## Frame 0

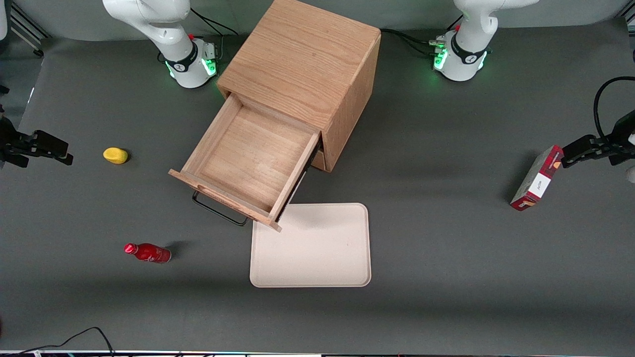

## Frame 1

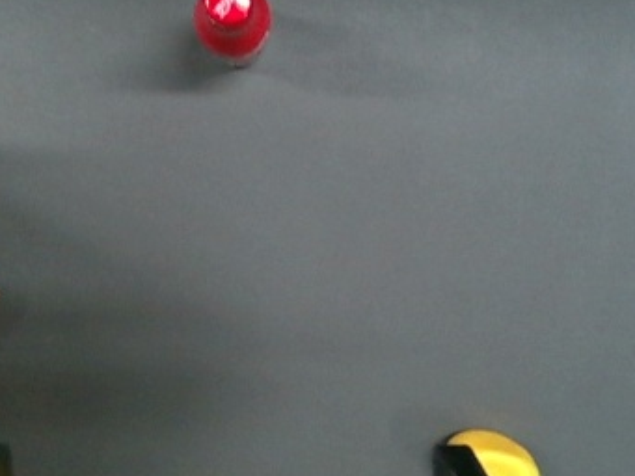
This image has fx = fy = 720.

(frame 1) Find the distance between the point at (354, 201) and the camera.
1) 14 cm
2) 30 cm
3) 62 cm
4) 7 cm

3

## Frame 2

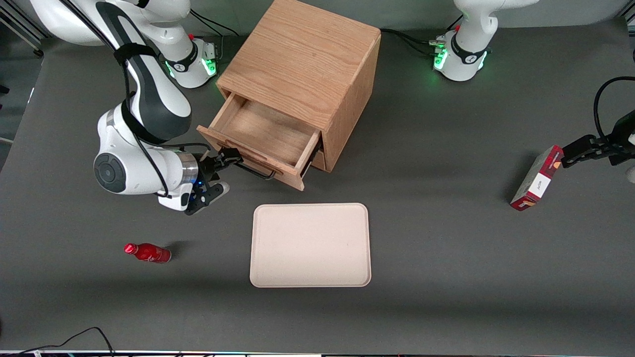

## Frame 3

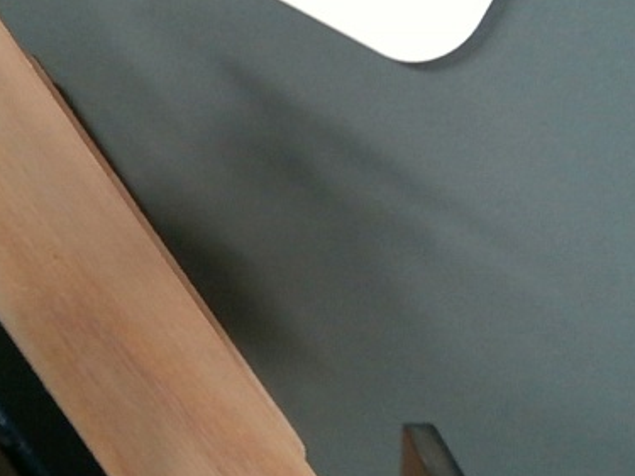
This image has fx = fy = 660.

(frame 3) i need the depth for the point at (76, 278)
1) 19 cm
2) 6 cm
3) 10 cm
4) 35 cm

1

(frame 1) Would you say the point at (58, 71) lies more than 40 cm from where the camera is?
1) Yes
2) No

1

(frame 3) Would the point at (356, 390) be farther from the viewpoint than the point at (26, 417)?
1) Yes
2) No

1

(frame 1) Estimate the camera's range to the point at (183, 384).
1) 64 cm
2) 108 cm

1

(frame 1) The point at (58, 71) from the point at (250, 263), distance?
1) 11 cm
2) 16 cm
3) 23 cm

3

